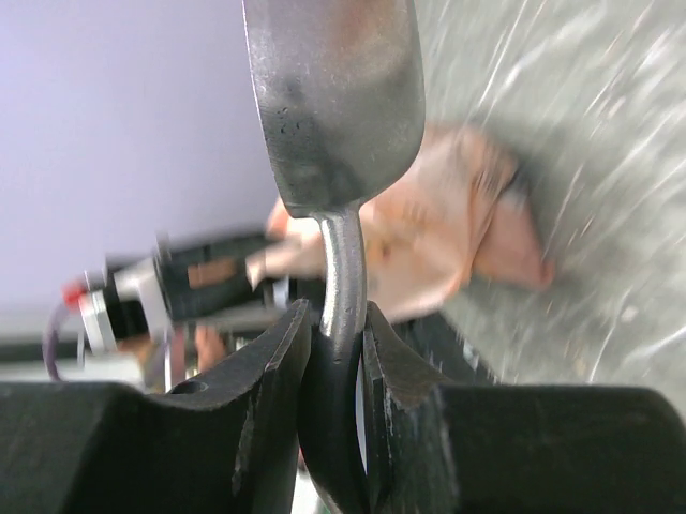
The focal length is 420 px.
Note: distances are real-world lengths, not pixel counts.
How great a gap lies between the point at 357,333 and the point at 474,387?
0.266 feet

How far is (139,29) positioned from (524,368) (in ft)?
2.321

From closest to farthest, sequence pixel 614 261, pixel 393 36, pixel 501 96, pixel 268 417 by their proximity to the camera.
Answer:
pixel 268 417 → pixel 393 36 → pixel 614 261 → pixel 501 96

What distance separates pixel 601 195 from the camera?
0.301 meters

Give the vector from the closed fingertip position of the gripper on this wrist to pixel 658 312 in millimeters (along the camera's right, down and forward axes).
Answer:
(199, 18, 113)

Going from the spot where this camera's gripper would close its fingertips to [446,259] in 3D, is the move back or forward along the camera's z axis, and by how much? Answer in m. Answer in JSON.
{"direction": "forward", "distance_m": 0.160}

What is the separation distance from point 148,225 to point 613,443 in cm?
85.0

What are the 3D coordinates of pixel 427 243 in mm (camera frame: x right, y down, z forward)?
(55, -8, 307)

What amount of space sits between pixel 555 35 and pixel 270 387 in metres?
0.376

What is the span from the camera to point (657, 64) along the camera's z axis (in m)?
0.264

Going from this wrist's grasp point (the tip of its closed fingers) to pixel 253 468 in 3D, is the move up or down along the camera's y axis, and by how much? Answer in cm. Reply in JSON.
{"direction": "down", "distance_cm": 1.8}

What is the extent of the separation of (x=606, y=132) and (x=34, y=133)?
779 mm

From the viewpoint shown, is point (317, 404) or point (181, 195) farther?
point (181, 195)

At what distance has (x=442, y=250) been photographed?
309mm

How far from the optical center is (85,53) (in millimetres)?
631

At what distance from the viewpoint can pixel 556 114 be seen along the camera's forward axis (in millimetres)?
340

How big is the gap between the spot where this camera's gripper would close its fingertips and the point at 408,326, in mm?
443

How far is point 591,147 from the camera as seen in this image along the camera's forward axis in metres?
0.310

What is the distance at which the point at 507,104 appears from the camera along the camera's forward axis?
394mm

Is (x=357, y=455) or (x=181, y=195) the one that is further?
(x=181, y=195)

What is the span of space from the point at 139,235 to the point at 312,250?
0.580 meters

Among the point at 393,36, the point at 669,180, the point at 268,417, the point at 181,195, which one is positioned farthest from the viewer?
the point at 181,195

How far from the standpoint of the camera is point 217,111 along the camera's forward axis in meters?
0.728

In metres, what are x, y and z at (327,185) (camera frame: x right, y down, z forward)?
(-0.006, -0.018, 0.108)

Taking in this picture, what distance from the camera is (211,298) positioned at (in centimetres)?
35.5

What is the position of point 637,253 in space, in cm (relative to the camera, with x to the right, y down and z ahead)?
(18.9, -0.1, 27.6)

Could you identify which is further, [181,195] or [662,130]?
[181,195]
